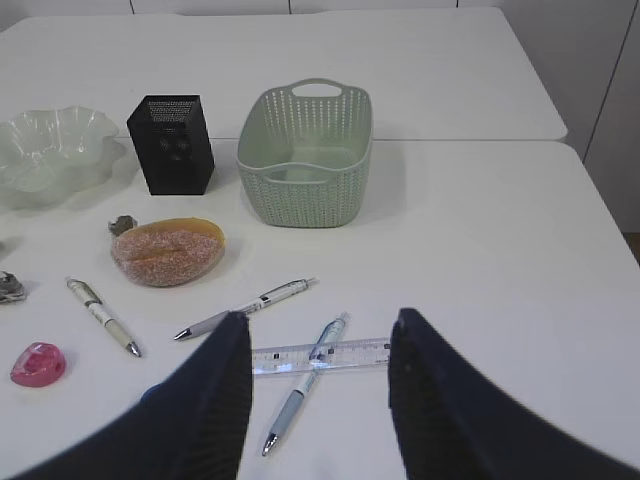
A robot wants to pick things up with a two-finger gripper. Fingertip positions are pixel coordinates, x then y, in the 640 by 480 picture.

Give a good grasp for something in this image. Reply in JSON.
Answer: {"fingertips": [[4, 394], [73, 347]]}

